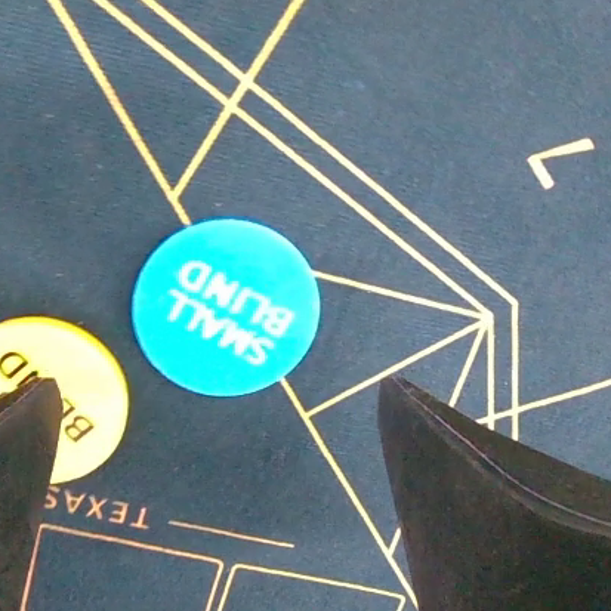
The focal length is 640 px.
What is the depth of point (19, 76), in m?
0.156
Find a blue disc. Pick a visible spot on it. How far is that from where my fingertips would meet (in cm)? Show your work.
Where the fingertips would meet: at (223, 385), depth ≈ 14.9 cm
Blue disc: at (227, 295), depth ≈ 17.1 cm
Forward = object depth - fingertip depth = 17.1 - 14.9 = 2.2 cm
Right of the fingertips ≈ 0.1 cm
Down from the fingertips ≈ -2.1 cm
Straight-line distance = √(forward² + right² + down²) = √(2.2² + 0.1² + (-2.1)²) = 3.0 cm
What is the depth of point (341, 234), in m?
0.172
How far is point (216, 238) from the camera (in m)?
0.166
